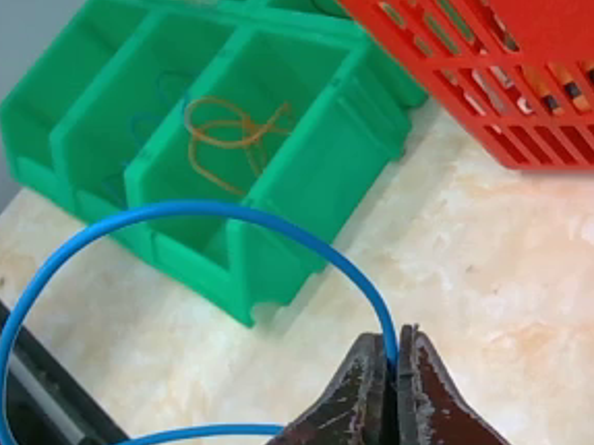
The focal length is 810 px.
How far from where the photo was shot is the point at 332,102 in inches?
18.78

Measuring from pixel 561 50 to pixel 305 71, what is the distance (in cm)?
24.2

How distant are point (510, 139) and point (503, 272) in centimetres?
7.3

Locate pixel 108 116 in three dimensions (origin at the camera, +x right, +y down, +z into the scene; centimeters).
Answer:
(-14.1, -8.0, 64.5)

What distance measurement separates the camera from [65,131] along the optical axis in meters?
0.634

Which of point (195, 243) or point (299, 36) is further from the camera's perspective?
point (195, 243)

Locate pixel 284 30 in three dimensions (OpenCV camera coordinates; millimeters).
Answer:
(-7, -125, 538)

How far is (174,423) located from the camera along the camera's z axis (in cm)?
51.8

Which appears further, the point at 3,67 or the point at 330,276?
the point at 3,67

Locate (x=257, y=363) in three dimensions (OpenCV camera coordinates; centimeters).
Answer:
(-2.3, 8.7, 50.6)

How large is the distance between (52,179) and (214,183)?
6.31 inches

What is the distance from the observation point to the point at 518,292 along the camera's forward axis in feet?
1.383

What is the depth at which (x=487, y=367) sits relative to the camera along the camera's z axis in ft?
1.342

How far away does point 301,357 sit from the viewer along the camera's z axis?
487 millimetres

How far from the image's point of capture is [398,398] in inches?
4.34

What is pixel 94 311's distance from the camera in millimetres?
631

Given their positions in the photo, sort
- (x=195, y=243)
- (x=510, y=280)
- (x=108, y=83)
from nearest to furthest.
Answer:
(x=510, y=280) < (x=195, y=243) < (x=108, y=83)

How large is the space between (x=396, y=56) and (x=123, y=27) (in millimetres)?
399

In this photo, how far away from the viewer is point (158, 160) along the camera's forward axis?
1.786ft

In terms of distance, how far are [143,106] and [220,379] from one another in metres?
0.248

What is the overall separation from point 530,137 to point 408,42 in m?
0.085

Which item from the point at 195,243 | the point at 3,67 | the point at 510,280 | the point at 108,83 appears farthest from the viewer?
the point at 3,67

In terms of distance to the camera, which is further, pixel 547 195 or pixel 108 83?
pixel 108 83
